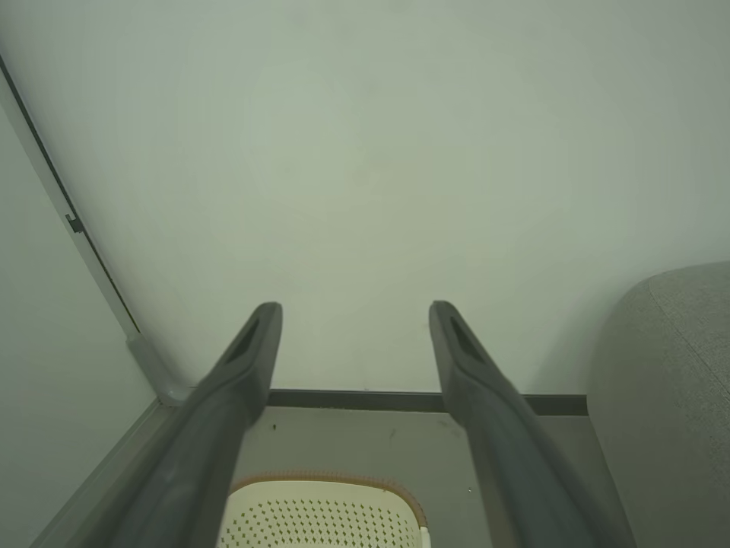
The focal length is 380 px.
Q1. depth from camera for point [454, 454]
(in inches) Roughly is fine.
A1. 26

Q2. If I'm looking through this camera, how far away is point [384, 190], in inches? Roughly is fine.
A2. 23

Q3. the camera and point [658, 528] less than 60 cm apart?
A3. Yes.

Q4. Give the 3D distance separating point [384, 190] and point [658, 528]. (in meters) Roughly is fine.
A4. 0.51

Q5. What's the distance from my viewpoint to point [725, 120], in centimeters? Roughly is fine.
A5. 43

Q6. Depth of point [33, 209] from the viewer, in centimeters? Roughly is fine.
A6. 66

